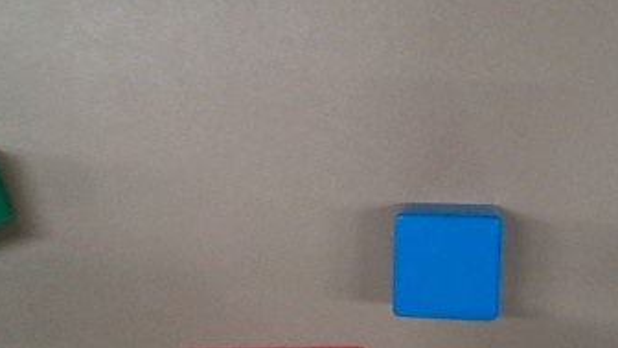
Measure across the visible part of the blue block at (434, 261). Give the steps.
Real size ≈ 4.8 cm
Edges: (395, 260), (500, 263)
Apparent size = √((500 - 395)² + (263 - 260)²) = 105 px
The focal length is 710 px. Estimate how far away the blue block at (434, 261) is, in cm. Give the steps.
Depth = focal length · real size / apparent size = 710 · 4.8 / 105 = 32.5 cm
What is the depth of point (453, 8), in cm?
36.0
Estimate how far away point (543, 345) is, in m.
0.374
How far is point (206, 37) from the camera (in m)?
0.389
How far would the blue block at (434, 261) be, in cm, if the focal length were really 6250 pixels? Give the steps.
Depth = focal length · real size / apparent size = 6250 · 4.8 / 105 = 285.7 cm
